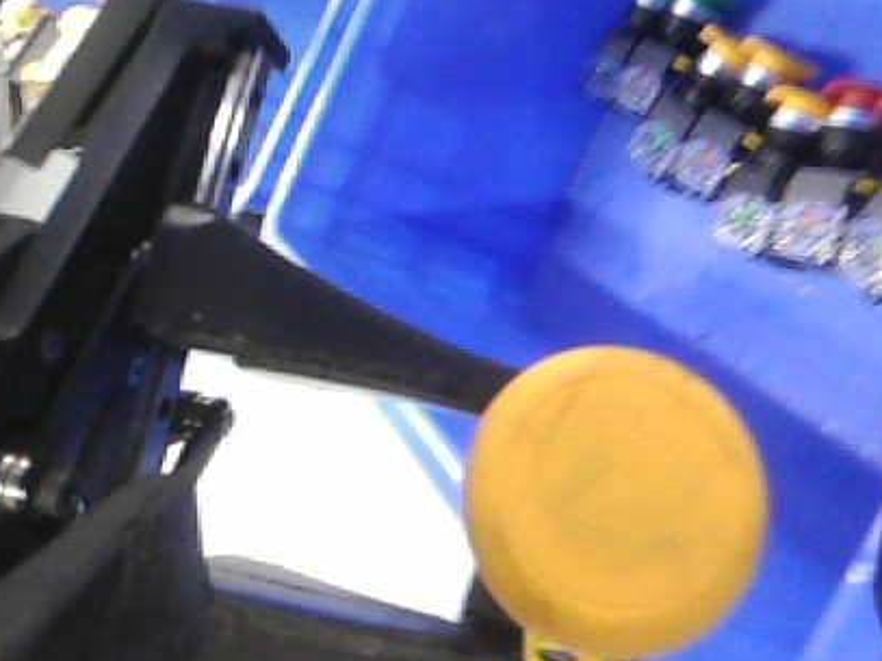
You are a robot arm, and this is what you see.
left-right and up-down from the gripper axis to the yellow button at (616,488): 8 mm right and 5 mm up.
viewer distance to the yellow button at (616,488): 116 mm.
